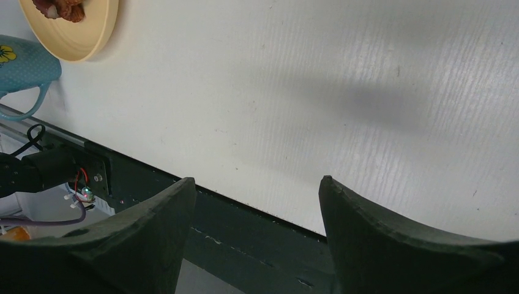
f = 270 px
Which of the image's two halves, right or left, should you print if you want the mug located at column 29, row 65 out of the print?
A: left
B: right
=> B: right
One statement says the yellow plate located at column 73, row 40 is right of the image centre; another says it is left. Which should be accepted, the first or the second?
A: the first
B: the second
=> B: the second
